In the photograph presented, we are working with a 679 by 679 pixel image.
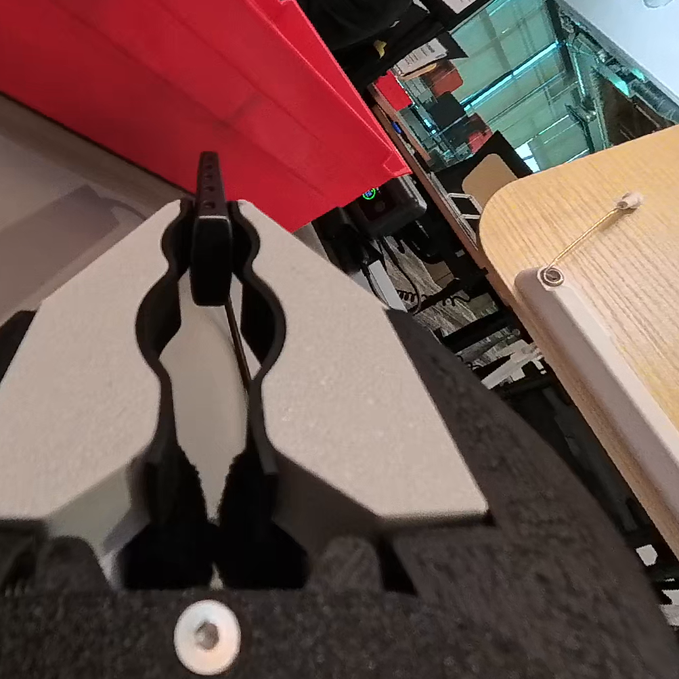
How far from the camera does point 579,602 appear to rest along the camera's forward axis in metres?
0.067

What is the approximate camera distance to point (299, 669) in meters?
0.053

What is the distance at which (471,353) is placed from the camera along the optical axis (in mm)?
3028

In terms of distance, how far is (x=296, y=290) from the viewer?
10.1 centimetres

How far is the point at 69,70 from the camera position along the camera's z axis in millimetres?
196

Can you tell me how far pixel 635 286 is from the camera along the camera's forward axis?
0.359m

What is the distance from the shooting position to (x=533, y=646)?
6.3 centimetres

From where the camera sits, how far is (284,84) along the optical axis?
0.251 m
